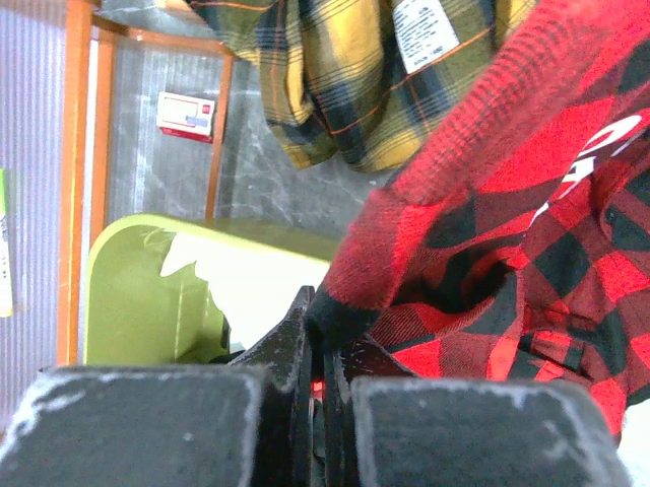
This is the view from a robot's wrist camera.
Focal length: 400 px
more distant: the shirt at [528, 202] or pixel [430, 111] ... Pixel [430, 111].
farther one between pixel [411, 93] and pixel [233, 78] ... Pixel [233, 78].
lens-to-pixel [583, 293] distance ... 33.8 centimetres.
